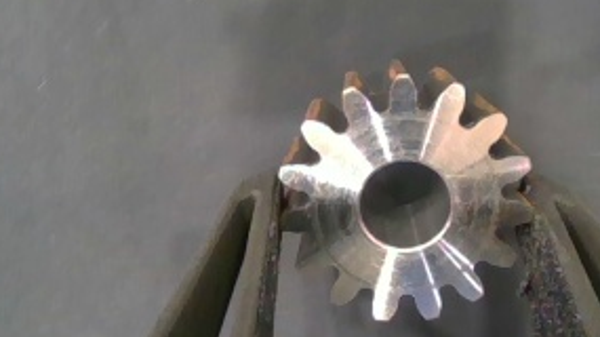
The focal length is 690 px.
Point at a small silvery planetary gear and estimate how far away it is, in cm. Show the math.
Position in the image: (428, 234)
Edge pixels: (308, 231), (490, 153)
Span in the image = √((490 - 308)² + (231 - 153)²) = 198 px
Real span ≈ 3.5 cm
Depth = focal length × real span / span in the image = 690 × 3.5 / 198 = 12.2 cm
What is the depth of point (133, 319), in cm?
16.7
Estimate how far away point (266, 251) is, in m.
0.099
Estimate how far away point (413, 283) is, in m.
0.126
